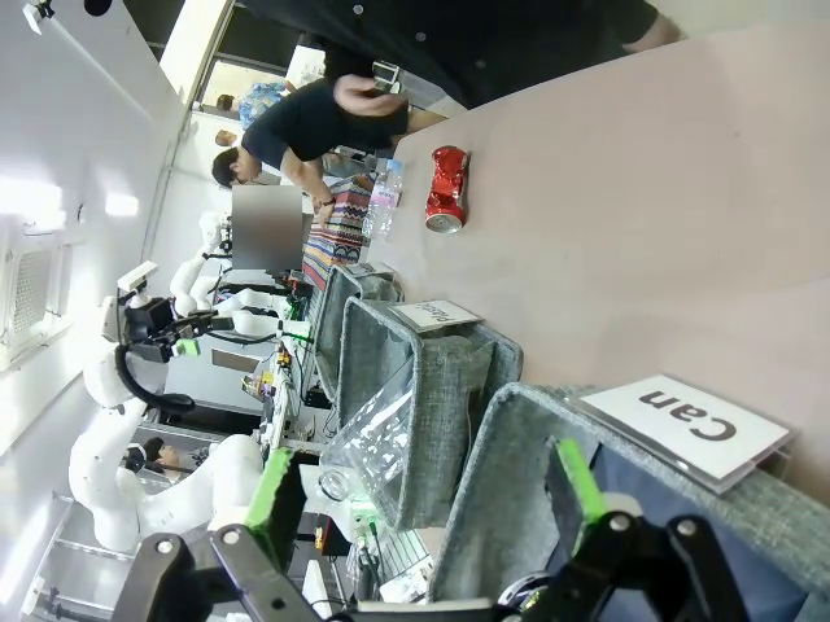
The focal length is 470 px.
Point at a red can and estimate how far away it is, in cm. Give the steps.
Pixel: (448, 191)
Opposite edges: (445, 232), (449, 147)
Apparent size = √((449 - 445)² + (232 - 147)²) = 85 px
Actual size ≈ 12.5 cm
Distance = focal length × actual size / apparent size = 470 × 12.5 / 85 = 69.1 cm
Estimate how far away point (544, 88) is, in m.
0.502
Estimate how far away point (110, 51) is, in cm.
245.8
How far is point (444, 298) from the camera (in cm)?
65.2
